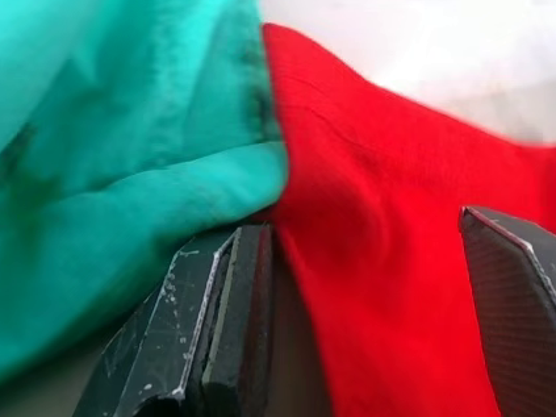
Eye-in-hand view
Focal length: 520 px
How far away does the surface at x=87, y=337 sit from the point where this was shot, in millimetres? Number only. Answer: 81
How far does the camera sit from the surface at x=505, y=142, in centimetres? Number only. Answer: 14.1
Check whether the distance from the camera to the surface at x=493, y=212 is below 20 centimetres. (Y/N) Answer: Y.
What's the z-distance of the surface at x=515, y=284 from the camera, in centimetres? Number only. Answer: 7.1
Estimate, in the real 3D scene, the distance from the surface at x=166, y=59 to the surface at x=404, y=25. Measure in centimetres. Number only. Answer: 8.0
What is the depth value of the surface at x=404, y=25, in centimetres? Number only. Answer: 14.4
